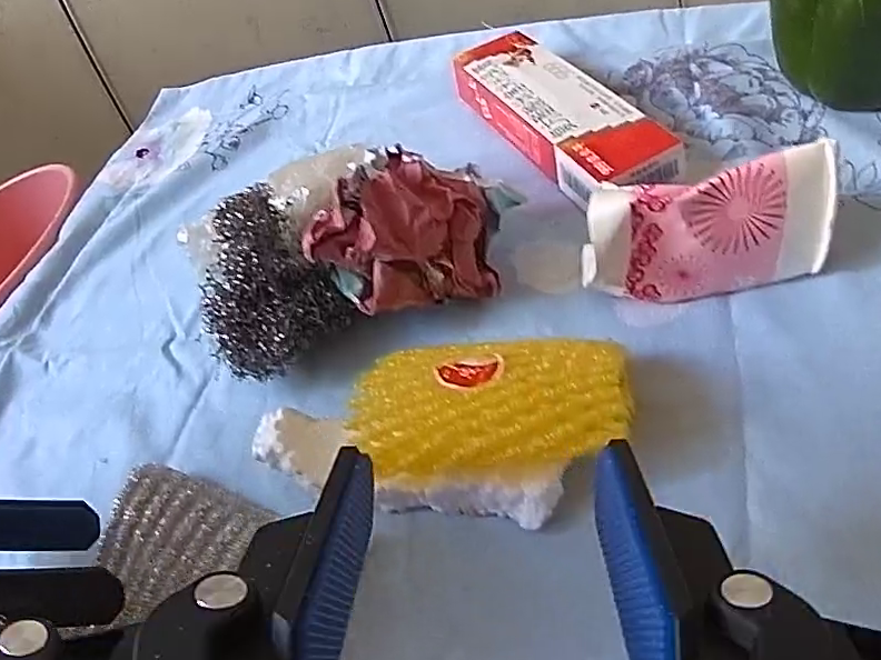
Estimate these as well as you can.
[request] Would the claim 'the yellow sponge sits to the left of the crushed pink paper cup from the camera's view' be a mistake?
[reply] No.
[request] If a printer prints this photo starting from its bottom edge, which of the crushed pink paper cup or the yellow sponge gets printed first?
[reply] The yellow sponge.
[request] Turning the picture 90 degrees clockwise into portrait, which half would hold the crushed pink paper cup, the bottom or top?
[reply] Bottom.
